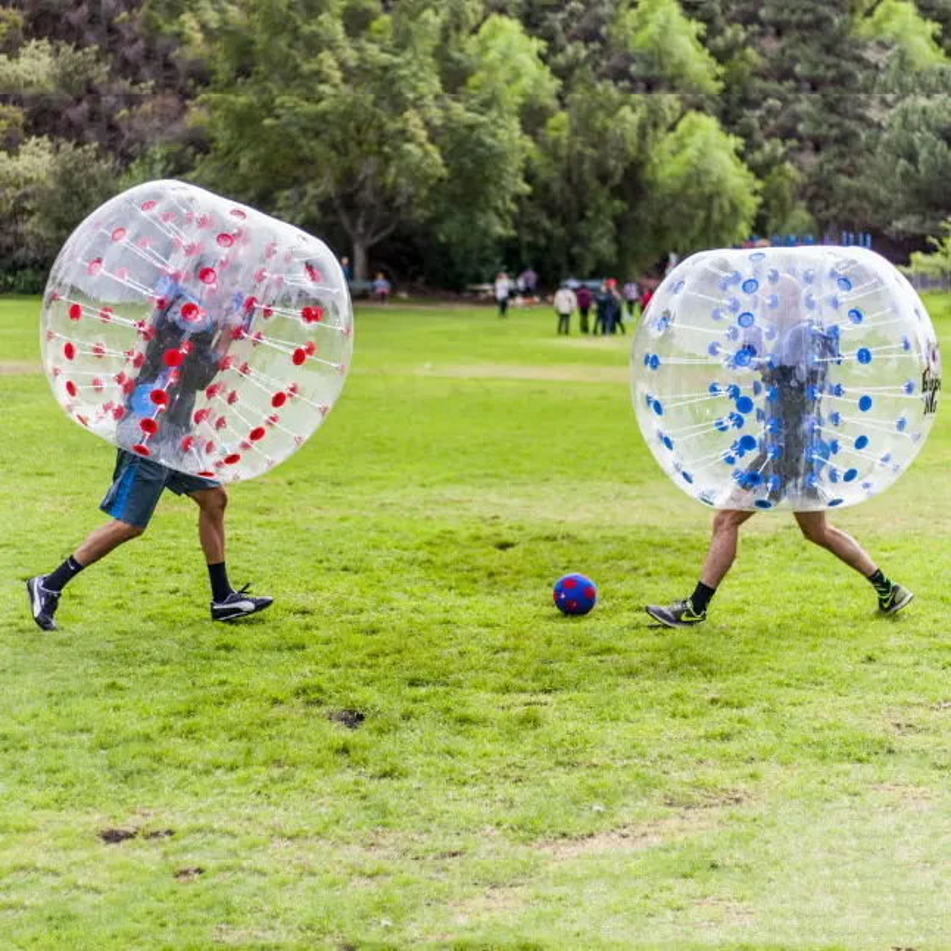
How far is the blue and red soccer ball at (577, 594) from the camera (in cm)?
915.6
